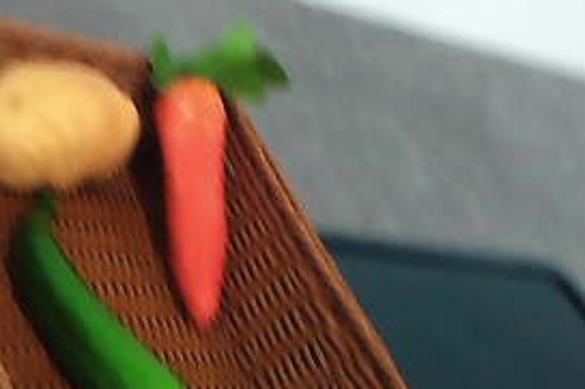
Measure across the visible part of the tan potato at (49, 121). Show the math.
Actual size ~ 6.4 cm
Edge pixels: (46, 58), (53, 189)
Size in pixels = sqrt((53 - 46)**2 + (189 - 58)**2) = 131 px
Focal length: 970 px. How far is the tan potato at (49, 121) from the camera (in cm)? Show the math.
Distance from the camera = focal length * actual size / size in pixels = 970 * 6.4 / 131 = 47.4 cm
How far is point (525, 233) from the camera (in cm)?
72.6
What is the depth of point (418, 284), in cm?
60.2
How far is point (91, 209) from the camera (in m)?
0.499
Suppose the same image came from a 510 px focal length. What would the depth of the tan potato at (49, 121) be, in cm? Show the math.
Distance from the camera = focal length * actual size / size in pixels = 510 * 6.4 / 131 = 24.9 cm
